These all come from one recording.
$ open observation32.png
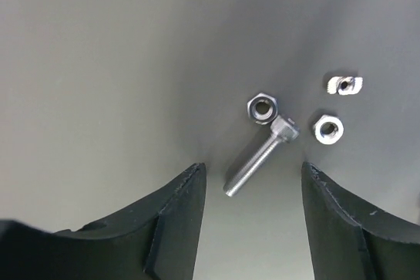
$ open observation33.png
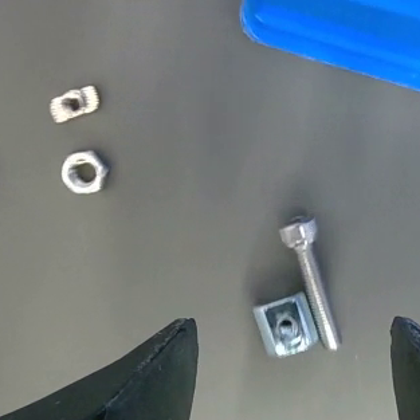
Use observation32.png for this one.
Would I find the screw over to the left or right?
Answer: Right
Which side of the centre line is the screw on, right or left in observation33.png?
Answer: Right
